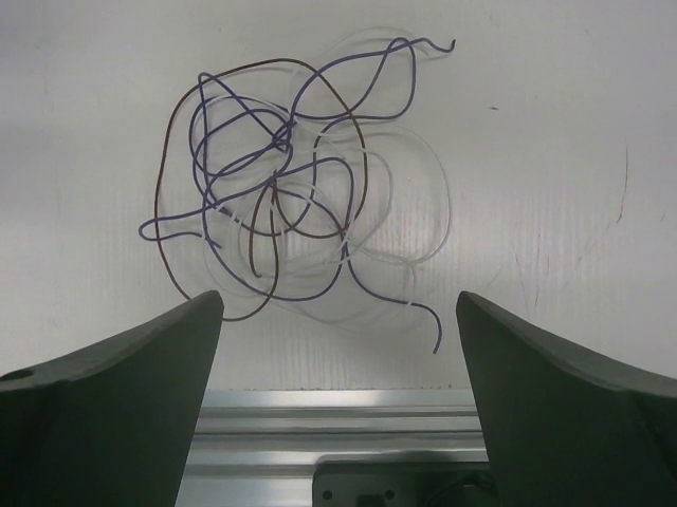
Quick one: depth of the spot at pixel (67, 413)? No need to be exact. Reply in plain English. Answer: Around 68 mm.
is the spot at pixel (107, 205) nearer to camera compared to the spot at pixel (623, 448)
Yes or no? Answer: no
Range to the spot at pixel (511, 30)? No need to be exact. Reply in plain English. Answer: Somewhere near 274 mm.
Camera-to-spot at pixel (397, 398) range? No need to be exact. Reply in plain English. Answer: 272 mm, roughly.
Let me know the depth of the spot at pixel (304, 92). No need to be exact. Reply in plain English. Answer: Its depth is about 271 mm.
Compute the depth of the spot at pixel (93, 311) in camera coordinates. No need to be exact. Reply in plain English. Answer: Roughly 271 mm.
